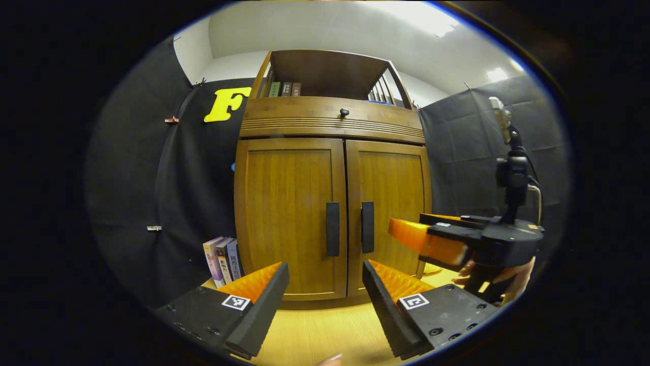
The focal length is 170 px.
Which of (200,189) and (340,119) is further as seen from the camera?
(200,189)

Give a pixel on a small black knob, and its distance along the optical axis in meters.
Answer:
[344,112], 0.410 meters

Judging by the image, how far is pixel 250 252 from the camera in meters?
0.360

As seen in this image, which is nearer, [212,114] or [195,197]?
[195,197]

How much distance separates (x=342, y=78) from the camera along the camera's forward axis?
72.0 centimetres

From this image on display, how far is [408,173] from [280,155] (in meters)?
0.369

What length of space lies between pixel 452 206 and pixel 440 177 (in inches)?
10.98

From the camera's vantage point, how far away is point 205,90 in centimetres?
73.6

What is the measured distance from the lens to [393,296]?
7.5 cm

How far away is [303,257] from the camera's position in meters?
0.390

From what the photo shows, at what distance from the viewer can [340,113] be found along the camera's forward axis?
413 mm

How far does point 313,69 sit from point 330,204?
793mm

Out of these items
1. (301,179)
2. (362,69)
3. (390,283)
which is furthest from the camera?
(362,69)

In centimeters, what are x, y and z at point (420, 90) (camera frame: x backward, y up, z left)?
(-161.4, 153.5, -136.8)

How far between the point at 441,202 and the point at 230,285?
4.408ft

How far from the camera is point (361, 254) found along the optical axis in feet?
1.346

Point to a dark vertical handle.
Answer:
(332, 229)

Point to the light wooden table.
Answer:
[314, 330]

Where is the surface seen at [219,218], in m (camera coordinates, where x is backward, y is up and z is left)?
(-0.743, -0.202, 0.568)

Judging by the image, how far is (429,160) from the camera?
1133 millimetres
